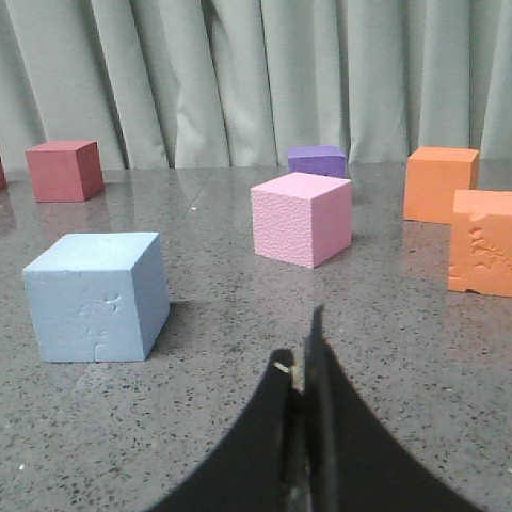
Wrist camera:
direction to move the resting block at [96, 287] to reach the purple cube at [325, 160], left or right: right
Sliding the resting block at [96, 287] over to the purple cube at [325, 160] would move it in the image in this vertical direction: up.
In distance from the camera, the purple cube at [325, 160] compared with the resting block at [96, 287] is farther.
